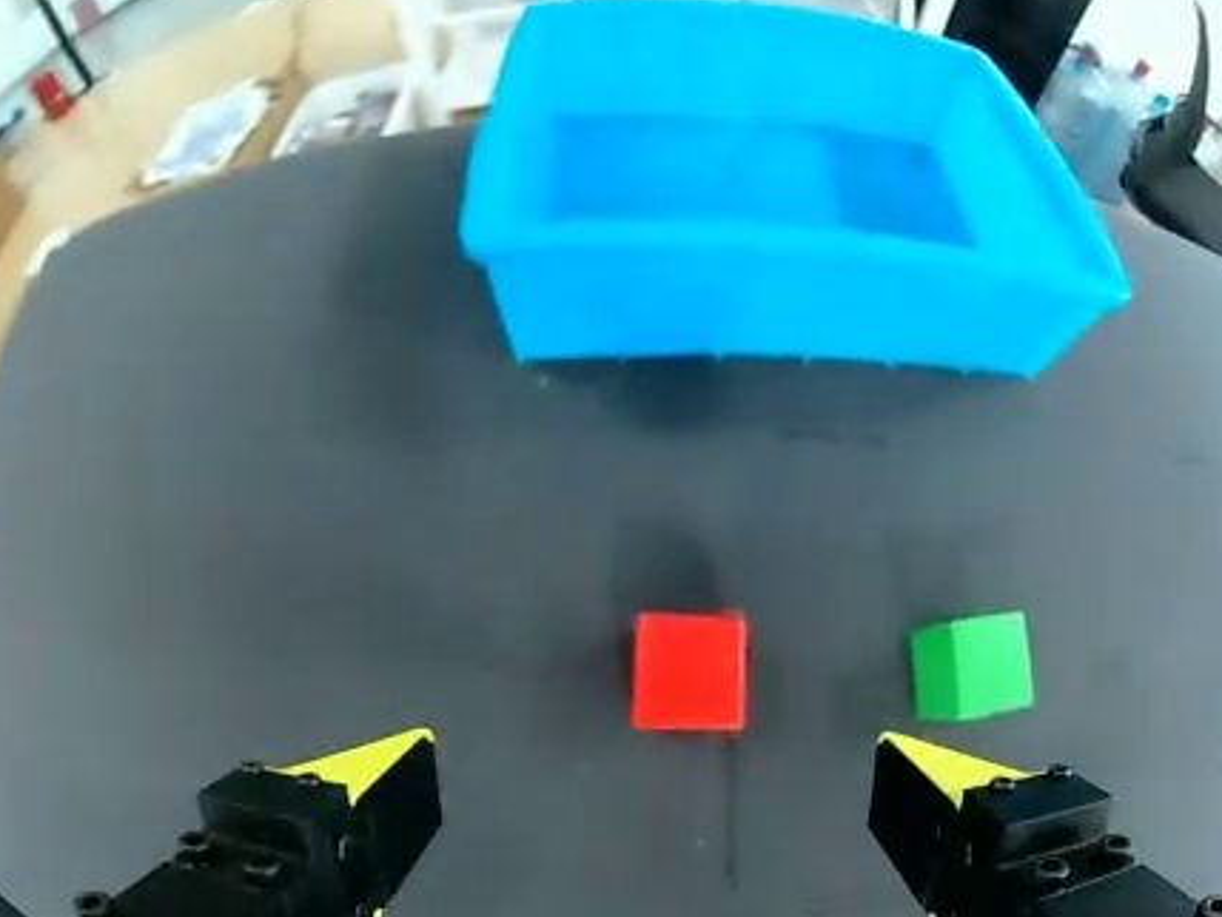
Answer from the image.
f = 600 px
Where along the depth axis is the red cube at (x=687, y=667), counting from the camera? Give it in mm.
157 mm.
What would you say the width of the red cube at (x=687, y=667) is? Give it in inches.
1.2 in.
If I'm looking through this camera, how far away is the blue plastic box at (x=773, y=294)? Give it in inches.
7.0 in.
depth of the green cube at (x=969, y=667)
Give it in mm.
159 mm.
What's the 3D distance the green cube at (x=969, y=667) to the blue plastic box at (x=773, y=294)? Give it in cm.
13.0 cm.
